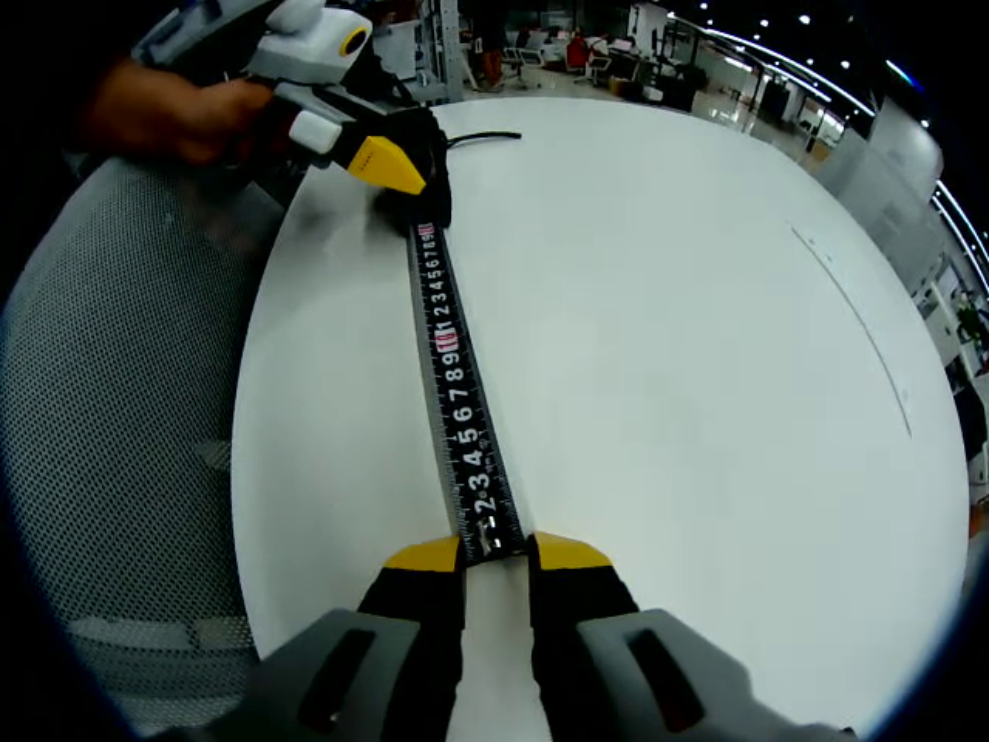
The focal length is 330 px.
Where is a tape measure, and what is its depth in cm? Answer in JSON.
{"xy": [475, 483], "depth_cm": 12.4}
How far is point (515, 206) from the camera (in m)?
0.235
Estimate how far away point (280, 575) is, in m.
0.113
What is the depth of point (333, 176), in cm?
28.8
